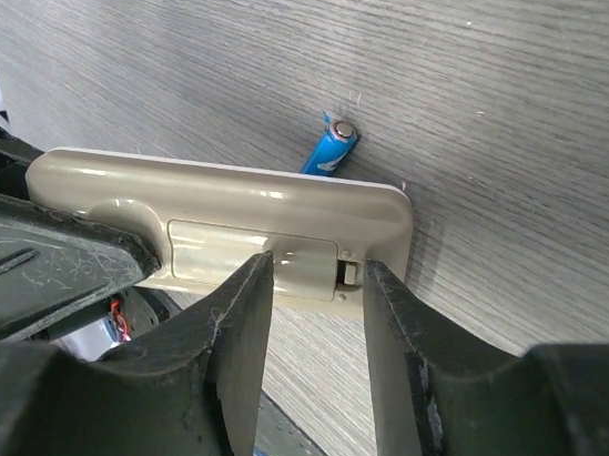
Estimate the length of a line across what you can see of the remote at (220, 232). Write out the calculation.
Actual size ~ 11.1 cm
Endpoints: (77, 215), (408, 256)
Size in pixels = sqrt((408 - 77)**2 + (256 - 215)**2) = 334 px
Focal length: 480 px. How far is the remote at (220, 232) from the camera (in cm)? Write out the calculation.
Distance from the camera = focal length * actual size / size in pixels = 480 * 11.1 / 334 = 16.0 cm
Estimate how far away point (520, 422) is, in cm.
3.9
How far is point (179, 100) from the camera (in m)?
0.24
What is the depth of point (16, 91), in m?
0.46
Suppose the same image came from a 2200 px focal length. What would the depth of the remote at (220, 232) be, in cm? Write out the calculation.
Distance from the camera = focal length * actual size / size in pixels = 2200 * 11.1 / 334 = 73.1 cm
